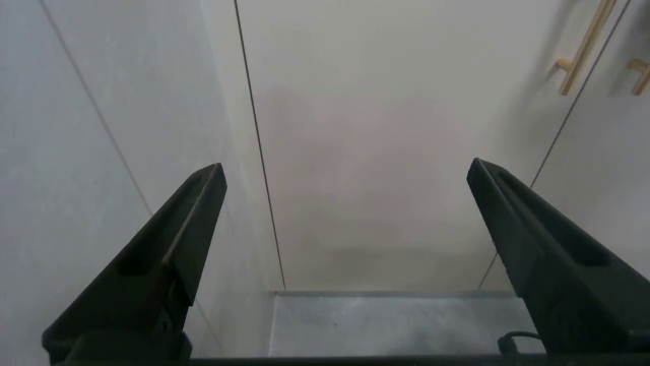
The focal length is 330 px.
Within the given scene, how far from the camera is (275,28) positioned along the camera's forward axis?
1.104ft

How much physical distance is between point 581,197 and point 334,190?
39.1 cm

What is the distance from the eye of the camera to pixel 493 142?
0.439 m

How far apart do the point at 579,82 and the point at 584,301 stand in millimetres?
427

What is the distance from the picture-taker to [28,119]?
0.477 feet

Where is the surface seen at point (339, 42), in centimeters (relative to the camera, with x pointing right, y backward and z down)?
(1.5, -34.7, -15.3)

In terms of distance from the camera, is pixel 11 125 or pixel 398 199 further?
pixel 398 199

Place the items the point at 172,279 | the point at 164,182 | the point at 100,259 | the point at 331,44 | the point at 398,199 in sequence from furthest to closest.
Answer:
the point at 398,199, the point at 331,44, the point at 164,182, the point at 100,259, the point at 172,279

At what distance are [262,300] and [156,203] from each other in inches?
16.37

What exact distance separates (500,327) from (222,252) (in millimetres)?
655

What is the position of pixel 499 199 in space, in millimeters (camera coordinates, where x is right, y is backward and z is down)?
(55, -103, 4)

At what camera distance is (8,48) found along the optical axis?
137mm

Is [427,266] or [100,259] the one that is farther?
[427,266]

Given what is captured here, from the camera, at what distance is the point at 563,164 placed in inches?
18.25

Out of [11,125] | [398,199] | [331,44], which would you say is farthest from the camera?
[398,199]

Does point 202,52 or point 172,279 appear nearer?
point 172,279

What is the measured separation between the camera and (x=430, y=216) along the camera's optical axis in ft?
1.746

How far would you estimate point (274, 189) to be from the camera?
0.486m

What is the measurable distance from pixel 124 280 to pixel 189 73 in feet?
0.875

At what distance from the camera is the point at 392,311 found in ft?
2.453

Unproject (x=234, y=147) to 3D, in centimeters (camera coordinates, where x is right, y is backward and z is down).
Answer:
(-12.0, -42.9, -5.0)

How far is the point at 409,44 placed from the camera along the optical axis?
350mm

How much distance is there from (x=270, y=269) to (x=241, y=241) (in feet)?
0.572
